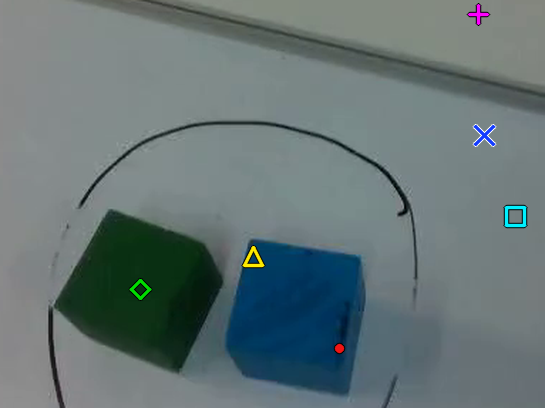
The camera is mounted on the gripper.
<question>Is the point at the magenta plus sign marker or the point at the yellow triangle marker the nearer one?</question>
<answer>The point at the yellow triangle marker.</answer>
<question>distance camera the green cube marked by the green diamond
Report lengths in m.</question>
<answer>0.371 m.</answer>
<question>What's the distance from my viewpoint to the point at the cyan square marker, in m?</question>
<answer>0.418 m.</answer>
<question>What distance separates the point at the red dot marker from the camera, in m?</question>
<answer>0.349 m.</answer>
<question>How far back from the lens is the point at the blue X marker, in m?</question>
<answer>0.440 m.</answer>
